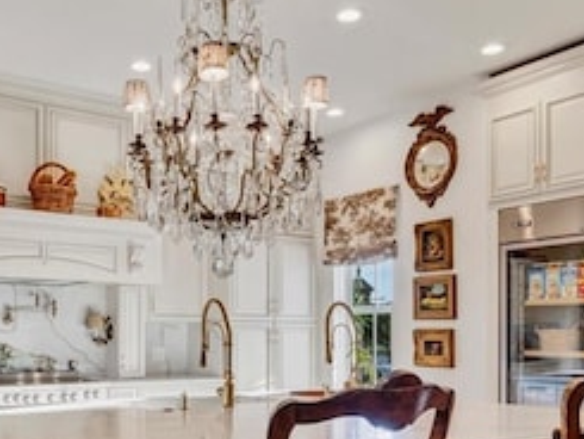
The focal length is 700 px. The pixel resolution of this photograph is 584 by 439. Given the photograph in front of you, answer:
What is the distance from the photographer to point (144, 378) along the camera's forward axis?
490 cm

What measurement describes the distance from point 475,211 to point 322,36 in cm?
160

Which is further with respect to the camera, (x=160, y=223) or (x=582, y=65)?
(x=582, y=65)

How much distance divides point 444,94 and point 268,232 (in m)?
2.61

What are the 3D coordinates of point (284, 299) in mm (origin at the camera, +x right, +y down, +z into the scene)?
(-79, 691, 5887)

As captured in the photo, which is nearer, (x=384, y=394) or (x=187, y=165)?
(x=384, y=394)

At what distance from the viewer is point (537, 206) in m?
4.45

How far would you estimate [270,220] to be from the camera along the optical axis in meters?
2.86

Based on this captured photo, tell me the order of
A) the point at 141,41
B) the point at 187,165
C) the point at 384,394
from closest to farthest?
the point at 384,394 < the point at 187,165 < the point at 141,41

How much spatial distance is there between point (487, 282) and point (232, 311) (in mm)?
1997

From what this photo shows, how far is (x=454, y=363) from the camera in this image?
15.9ft

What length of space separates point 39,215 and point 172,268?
1248 mm

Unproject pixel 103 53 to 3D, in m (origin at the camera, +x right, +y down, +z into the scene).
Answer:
(-1.12, -0.95, 4.19)

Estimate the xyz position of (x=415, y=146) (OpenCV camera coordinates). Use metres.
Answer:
(0.86, -0.49, 5.28)

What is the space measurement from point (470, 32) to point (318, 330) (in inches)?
111

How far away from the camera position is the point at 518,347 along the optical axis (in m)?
4.55

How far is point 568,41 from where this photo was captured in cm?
436

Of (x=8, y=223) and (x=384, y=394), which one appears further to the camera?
(x=8, y=223)

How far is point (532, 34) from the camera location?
4.23m

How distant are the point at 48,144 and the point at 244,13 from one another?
183cm

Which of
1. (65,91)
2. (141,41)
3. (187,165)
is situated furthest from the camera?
(65,91)

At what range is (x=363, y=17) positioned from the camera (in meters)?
3.89

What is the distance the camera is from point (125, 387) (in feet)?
15.1
